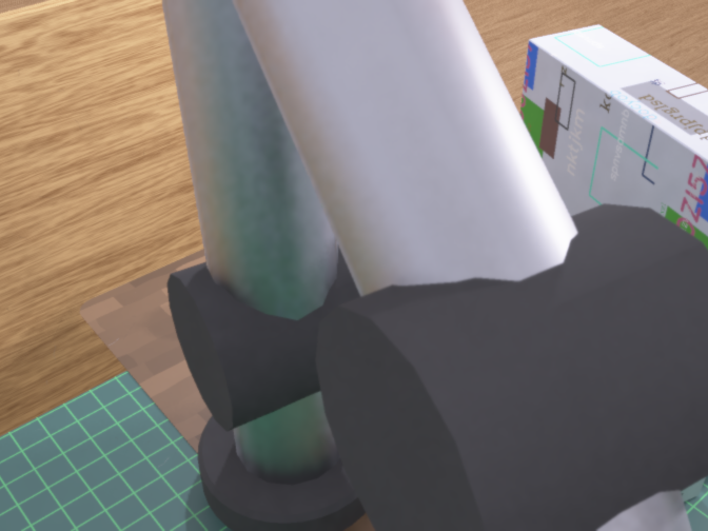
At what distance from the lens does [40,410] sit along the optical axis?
1.180 meters

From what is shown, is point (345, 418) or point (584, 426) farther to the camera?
point (345, 418)

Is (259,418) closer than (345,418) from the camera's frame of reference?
No

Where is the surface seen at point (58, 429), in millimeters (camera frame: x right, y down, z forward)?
(-244, 135, 717)

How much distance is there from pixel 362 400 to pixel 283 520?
0.340m

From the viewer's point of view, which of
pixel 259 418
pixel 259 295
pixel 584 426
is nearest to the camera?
pixel 584 426

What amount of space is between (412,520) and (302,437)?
31.3cm

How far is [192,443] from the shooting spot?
702 mm

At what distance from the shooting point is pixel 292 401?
1.825 ft

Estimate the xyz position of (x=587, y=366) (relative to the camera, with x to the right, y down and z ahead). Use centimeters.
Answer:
(7.1, 3.0, 26.0)

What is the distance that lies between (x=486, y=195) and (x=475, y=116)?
0.030m

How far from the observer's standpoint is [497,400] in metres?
0.248

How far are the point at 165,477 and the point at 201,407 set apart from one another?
0.075 m

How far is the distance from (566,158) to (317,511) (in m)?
0.300

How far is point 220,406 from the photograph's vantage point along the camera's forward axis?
0.552m

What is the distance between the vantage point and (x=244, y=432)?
1.987 feet

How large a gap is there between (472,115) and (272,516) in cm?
39.6

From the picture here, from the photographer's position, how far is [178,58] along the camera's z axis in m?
0.446

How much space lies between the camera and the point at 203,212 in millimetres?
501

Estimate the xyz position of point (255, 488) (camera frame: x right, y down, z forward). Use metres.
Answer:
(-0.071, 0.160, 0.623)

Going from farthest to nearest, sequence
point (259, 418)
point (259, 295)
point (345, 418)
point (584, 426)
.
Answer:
point (259, 418) → point (259, 295) → point (345, 418) → point (584, 426)

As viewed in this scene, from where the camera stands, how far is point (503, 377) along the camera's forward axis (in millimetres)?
252
